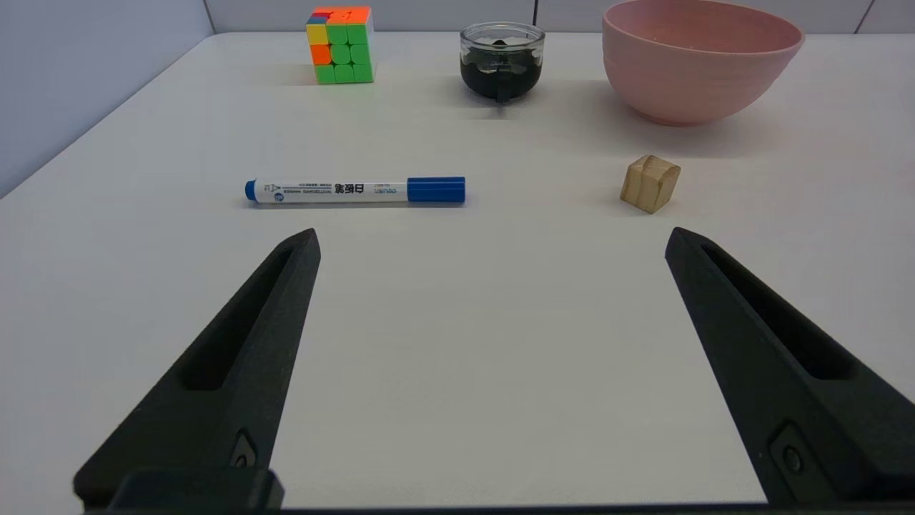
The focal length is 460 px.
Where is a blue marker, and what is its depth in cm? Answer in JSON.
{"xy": [424, 188], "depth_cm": 30.1}
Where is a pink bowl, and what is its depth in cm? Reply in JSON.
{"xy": [697, 52], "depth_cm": 31.5}
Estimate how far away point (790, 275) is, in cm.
25.5
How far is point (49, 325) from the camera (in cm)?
23.0
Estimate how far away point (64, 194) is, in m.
0.32
